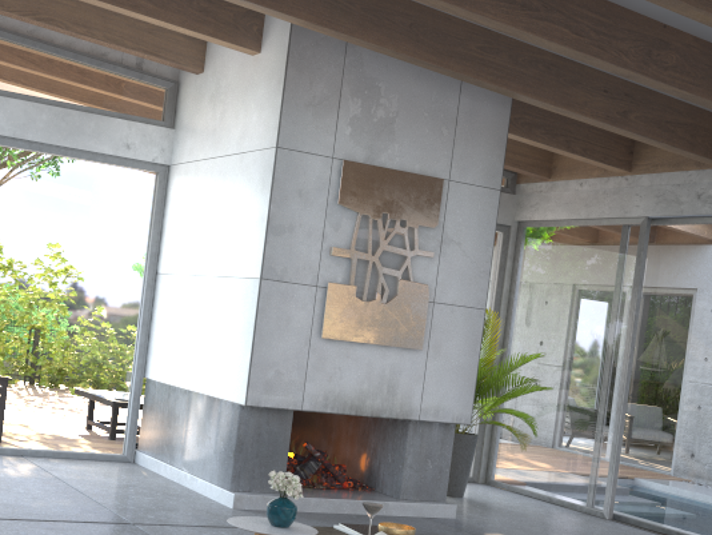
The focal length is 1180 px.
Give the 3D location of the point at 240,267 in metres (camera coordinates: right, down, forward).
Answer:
(-0.88, 0.00, 9.00)

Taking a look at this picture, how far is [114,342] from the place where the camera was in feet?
33.9

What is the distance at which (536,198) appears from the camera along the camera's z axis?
12216 millimetres

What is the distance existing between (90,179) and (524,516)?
4761mm

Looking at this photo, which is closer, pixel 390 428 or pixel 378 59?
pixel 378 59

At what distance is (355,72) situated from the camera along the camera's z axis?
29.7 ft

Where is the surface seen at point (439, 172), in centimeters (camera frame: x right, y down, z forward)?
(64, -74, 946)

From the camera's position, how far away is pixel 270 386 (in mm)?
8730

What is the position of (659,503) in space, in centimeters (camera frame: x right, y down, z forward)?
(262, 205, 1042)

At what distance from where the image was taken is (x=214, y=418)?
29.9 ft

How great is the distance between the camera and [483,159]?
9.67 metres

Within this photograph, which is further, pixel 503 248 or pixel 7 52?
pixel 503 248

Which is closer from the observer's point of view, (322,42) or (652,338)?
(322,42)

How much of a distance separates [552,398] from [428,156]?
3381 mm

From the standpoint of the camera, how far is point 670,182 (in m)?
10.7

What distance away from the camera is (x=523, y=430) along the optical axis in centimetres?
1196

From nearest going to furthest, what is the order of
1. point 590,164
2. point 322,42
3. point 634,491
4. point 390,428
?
point 322,42, point 390,428, point 634,491, point 590,164

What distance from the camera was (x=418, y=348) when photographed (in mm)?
9341

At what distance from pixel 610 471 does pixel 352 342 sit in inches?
125

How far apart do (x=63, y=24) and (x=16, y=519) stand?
4258mm

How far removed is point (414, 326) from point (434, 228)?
79 cm

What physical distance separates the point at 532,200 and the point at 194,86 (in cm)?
385

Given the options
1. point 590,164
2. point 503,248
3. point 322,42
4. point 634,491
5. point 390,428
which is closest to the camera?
point 322,42
